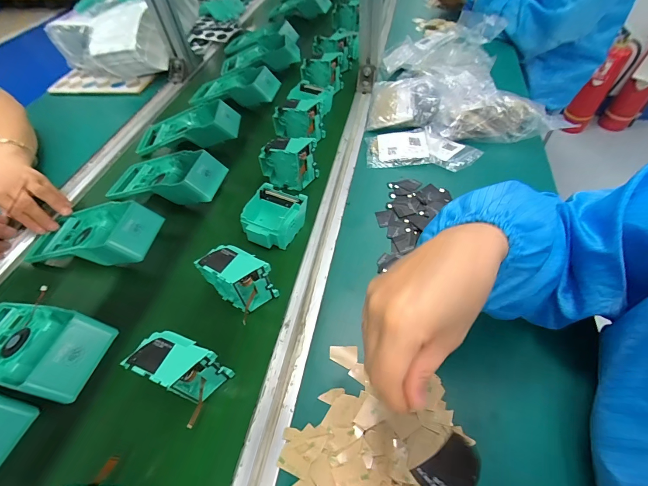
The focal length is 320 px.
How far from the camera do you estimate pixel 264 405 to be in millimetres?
318

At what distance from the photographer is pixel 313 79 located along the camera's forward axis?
656mm

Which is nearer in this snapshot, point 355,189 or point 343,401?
point 343,401

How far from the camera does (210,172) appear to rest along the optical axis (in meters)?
0.484

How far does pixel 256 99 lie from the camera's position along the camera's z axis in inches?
25.12

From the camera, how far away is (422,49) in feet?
2.226

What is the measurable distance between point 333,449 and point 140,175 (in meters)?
0.492

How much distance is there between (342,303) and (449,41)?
0.622 m

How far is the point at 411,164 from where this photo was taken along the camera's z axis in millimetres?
513

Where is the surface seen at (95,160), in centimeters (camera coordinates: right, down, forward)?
(-41.8, -15.1, 58.1)

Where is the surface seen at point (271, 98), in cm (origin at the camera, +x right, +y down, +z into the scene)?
(-10.5, -29.1, 63.8)

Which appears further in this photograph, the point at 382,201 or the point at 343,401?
the point at 382,201

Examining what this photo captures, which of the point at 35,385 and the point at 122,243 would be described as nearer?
the point at 35,385

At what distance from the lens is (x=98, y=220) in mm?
456

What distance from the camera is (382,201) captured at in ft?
1.544

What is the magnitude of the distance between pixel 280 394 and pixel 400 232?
24.9 centimetres

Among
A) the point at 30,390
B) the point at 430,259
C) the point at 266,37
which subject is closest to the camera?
the point at 430,259

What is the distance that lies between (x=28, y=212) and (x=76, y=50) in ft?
1.670

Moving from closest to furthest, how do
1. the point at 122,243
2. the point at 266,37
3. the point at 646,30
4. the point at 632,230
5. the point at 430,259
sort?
the point at 430,259
the point at 632,230
the point at 122,243
the point at 266,37
the point at 646,30

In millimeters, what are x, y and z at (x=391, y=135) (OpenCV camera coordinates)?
(115, -183, 537)

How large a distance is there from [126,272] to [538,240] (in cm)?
47.3

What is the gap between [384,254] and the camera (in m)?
0.414

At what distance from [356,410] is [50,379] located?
0.971 ft
